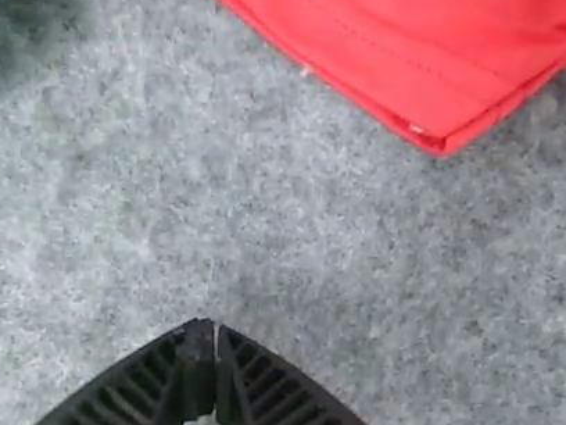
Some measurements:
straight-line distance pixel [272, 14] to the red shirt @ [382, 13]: 24 mm
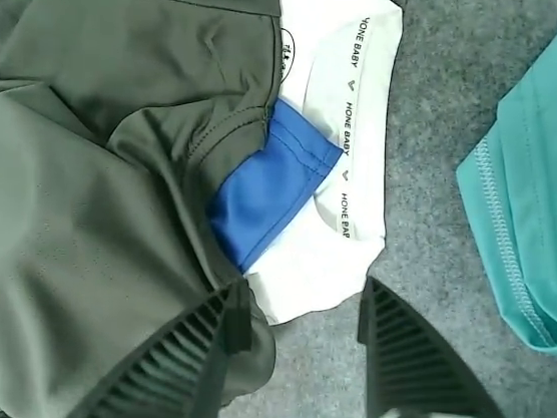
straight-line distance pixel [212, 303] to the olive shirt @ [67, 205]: 119 mm
